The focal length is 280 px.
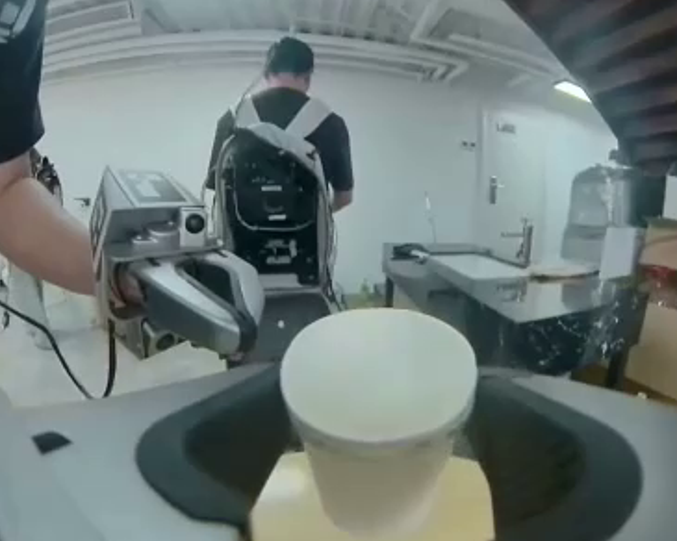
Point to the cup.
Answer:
[379,401]

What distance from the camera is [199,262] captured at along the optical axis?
224 millimetres

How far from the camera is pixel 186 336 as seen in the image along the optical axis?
0.589 feet

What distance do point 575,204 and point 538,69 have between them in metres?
1.754

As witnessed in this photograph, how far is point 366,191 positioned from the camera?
2.768m

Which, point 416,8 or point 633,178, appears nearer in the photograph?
point 633,178

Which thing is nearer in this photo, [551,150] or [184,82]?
[184,82]

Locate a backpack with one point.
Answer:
(271, 197)

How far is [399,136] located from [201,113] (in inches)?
80.96

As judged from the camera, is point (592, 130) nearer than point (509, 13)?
No

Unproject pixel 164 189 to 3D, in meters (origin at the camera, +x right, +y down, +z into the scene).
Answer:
(-0.157, -0.067, 0.228)

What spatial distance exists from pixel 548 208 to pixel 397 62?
2635 millimetres

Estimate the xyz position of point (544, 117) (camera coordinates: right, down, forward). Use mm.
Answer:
(2650, -1951, 2704)

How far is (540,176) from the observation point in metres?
2.877

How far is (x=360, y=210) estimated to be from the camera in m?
2.806

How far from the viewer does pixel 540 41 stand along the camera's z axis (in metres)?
1.694

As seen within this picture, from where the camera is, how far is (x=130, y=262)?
191 mm

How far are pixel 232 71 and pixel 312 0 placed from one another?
107.0 cm

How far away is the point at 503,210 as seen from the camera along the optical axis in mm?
2940
